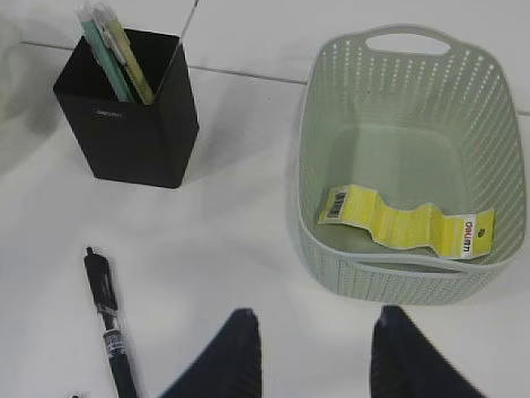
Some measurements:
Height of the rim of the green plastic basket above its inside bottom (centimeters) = 8.8
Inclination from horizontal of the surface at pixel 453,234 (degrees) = 15
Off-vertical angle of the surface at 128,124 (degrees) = 0
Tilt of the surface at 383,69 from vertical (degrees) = 10
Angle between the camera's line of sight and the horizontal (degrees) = 55
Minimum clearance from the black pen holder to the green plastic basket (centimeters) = 9.4
